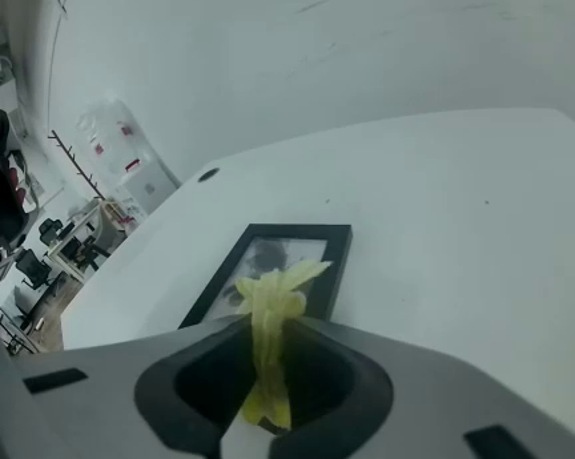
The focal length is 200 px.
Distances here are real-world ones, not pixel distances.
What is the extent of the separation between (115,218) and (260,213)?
2534 millimetres

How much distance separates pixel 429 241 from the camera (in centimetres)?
14.7

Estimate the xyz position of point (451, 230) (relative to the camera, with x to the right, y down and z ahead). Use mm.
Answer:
(137, 3, 144)

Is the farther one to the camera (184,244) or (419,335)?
(184,244)

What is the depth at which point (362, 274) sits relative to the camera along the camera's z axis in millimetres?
152

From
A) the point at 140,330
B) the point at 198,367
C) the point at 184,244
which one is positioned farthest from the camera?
the point at 184,244

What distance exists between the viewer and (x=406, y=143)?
0.849ft

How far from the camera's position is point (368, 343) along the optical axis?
0.252ft

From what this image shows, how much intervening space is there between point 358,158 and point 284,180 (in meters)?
0.118

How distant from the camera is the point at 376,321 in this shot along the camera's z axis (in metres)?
0.124

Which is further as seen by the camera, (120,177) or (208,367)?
(120,177)

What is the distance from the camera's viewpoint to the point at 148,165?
3.409ft

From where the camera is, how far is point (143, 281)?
0.844 feet

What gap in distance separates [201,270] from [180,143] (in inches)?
38.87

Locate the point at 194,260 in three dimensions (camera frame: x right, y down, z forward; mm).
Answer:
(-120, 41, 247)

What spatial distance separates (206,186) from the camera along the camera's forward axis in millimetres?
439

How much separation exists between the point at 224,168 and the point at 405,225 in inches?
17.60
